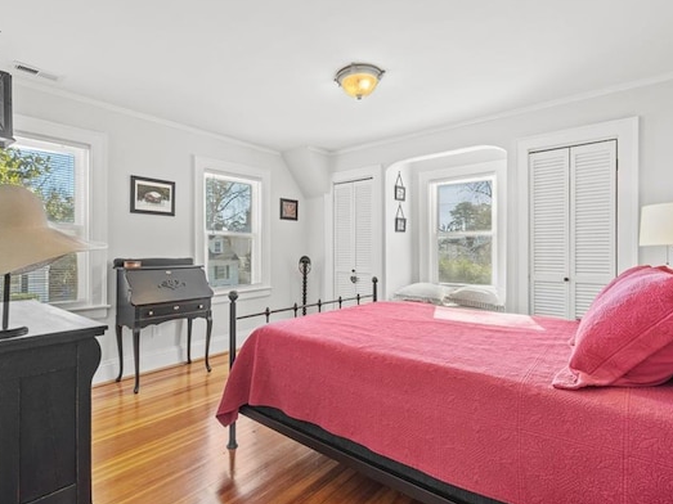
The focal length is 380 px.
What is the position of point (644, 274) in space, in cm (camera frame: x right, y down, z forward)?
(132, 10, 171)

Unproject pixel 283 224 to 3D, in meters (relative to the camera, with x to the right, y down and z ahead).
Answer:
(-0.70, -0.36, 5.00)

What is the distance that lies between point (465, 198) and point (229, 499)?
152 inches

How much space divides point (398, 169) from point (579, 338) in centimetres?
348

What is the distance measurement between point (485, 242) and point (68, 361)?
13.6 feet

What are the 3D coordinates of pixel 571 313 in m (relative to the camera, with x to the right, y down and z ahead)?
(2.03, 0.53, 3.41)

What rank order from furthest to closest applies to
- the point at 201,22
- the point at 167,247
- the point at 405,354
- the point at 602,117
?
the point at 167,247
the point at 602,117
the point at 201,22
the point at 405,354

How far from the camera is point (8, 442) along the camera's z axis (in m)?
1.12

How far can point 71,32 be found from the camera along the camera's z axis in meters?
2.17

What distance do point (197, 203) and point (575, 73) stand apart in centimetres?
354

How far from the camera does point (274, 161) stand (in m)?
4.89

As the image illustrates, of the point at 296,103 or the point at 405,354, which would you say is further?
the point at 296,103

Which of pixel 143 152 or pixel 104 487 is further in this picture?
pixel 143 152

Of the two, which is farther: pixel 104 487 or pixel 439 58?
pixel 439 58

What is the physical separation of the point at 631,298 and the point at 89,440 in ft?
6.34

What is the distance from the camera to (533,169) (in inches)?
140

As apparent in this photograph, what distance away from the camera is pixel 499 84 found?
9.95 ft

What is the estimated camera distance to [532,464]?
1.27 meters

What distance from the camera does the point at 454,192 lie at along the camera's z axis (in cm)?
466

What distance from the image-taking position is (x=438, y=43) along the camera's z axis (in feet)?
7.83

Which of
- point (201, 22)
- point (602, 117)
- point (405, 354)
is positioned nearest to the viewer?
point (405, 354)

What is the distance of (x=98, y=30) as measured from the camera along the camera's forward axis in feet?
7.07

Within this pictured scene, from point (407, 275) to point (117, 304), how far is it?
321 centimetres
